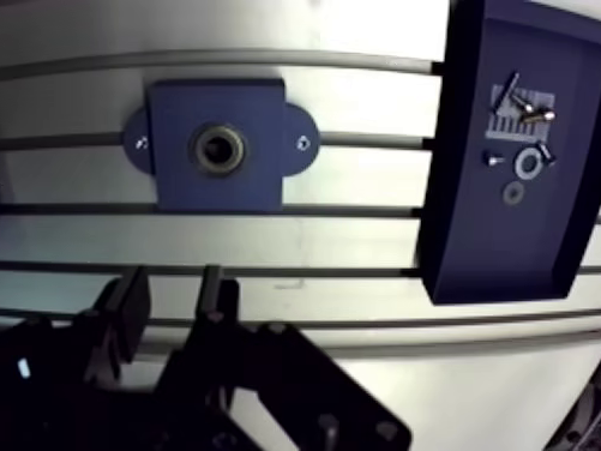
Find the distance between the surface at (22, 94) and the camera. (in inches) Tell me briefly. The camera is 9.7 inches from the surface at (22, 94).
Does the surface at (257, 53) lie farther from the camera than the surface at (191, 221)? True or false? False.
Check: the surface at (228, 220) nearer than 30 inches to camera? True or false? True.
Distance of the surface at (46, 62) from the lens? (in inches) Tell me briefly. 9.8 inches, roughly.
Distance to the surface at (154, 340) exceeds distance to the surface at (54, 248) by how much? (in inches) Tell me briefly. Approximately 1.9 inches.
